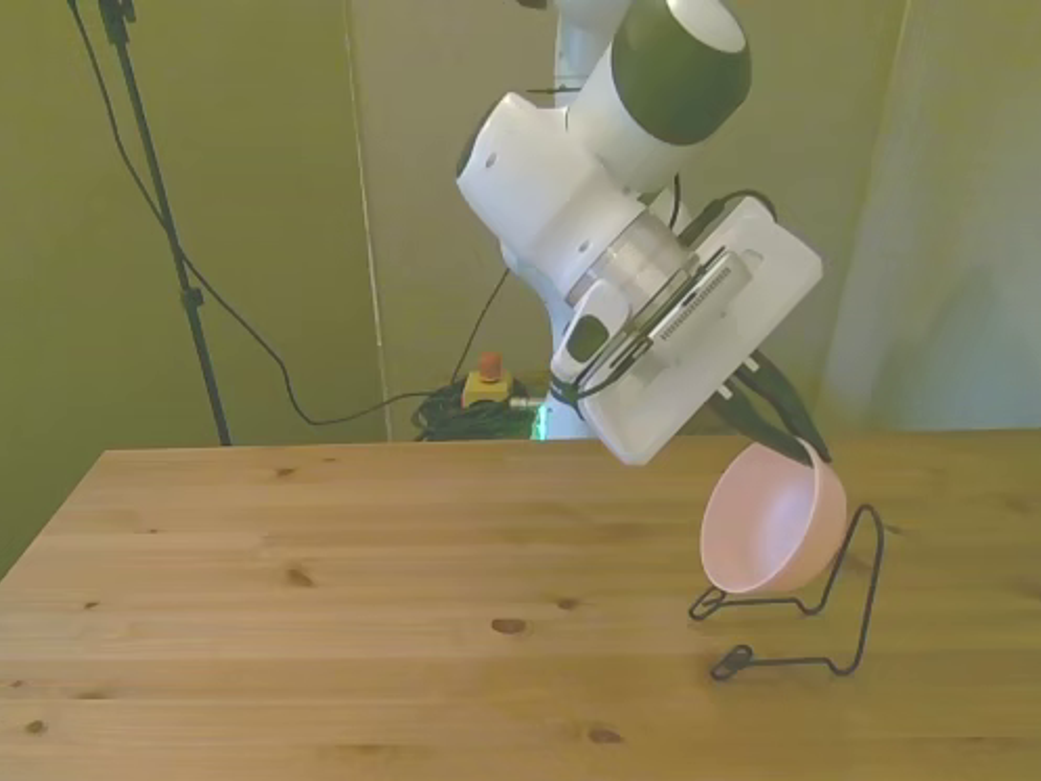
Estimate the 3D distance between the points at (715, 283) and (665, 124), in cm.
11.2
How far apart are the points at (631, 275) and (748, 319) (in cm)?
9.4
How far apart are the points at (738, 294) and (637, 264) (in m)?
0.081
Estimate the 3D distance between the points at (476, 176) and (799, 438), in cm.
29.6
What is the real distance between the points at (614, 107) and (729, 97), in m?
0.076
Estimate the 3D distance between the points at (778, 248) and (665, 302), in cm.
9.0
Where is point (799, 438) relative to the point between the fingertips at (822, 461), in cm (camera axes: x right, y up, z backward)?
-2.2, 1.6, 1.1
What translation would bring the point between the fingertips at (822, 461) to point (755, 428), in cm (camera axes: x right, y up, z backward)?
-5.3, 2.4, 1.1
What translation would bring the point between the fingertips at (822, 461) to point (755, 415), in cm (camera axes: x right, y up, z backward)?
-5.3, 3.3, 1.2
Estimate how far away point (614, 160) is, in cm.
59.7
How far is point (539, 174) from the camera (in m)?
0.563
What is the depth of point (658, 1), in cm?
54.0
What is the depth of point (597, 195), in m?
0.569
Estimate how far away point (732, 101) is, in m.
0.552
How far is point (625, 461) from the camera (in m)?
0.603
